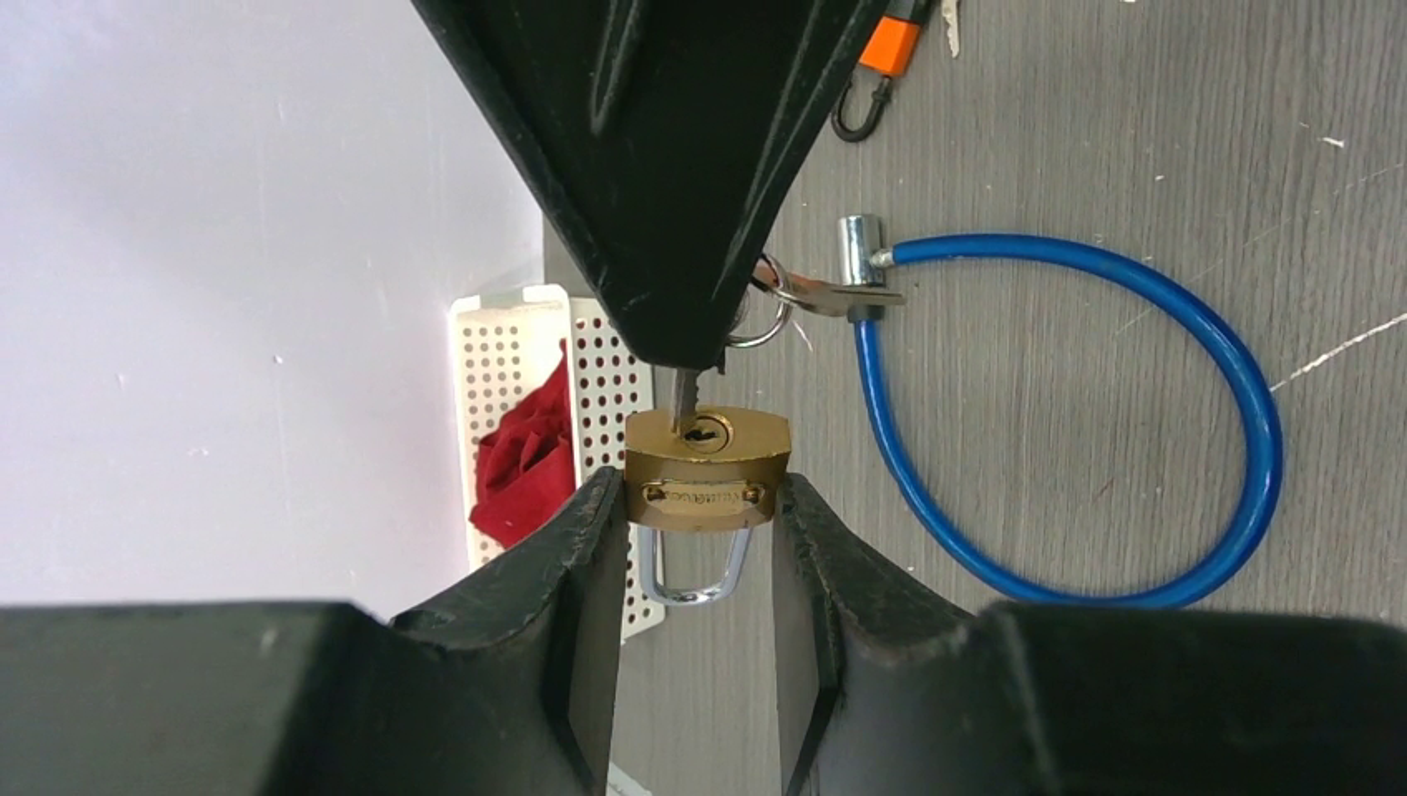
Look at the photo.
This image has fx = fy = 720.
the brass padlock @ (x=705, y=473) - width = 3 centimetres
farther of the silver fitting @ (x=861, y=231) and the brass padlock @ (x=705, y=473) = the silver fitting
